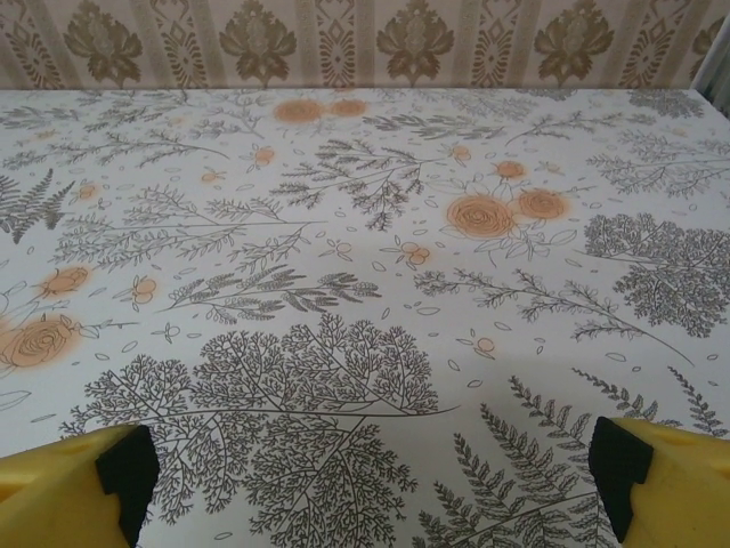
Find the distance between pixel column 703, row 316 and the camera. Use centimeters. 21.7 centimeters
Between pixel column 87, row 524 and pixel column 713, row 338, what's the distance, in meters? 0.250 meters
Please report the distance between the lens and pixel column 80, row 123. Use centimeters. 35.0 centimeters
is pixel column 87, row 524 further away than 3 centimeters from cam yes
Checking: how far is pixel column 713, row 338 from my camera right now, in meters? 0.208 meters
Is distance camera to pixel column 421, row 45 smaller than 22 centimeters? no
